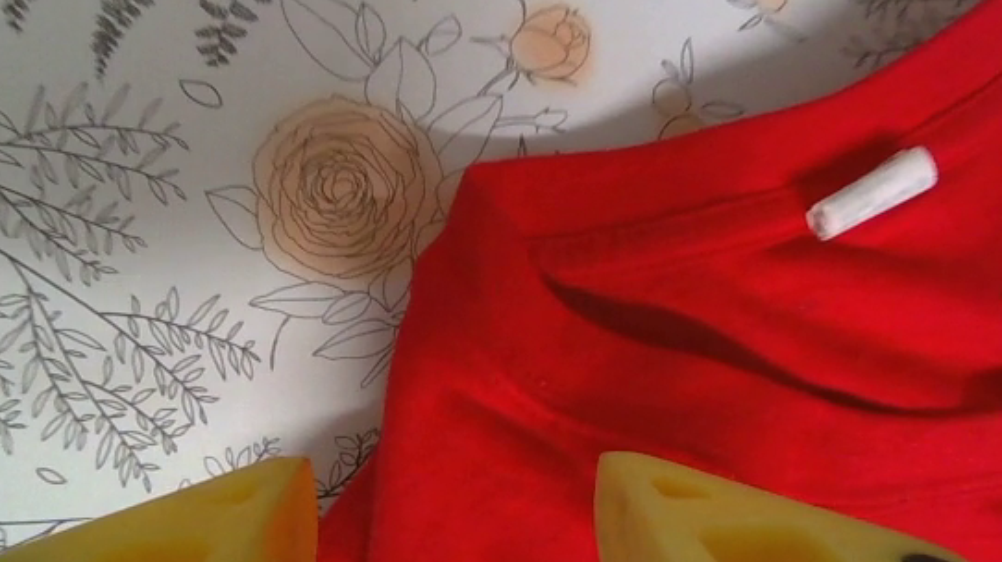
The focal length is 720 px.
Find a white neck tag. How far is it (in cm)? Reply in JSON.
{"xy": [903, 176], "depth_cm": 14.6}
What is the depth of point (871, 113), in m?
0.15
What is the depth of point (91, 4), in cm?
14.6
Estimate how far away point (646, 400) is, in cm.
14.6
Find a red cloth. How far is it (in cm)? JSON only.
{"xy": [644, 296], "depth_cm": 15.1}
